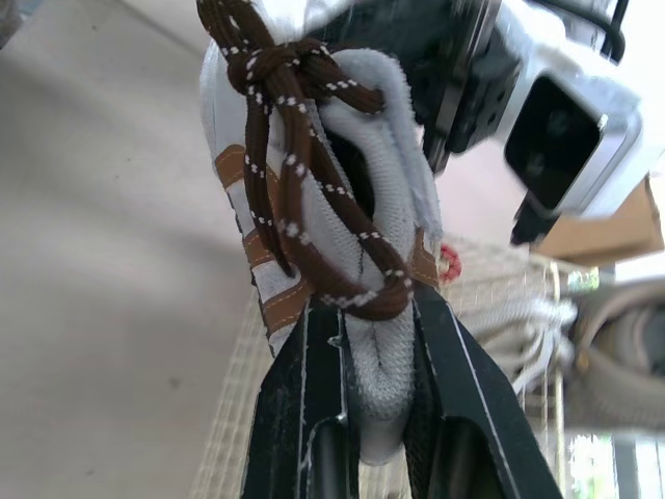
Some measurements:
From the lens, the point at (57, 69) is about 263 mm away.
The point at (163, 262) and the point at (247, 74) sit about 224 mm from each other.
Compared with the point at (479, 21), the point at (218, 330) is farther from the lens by 156 mm.
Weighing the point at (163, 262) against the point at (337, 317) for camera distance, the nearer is the point at (337, 317).
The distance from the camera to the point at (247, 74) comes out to 84 mm.
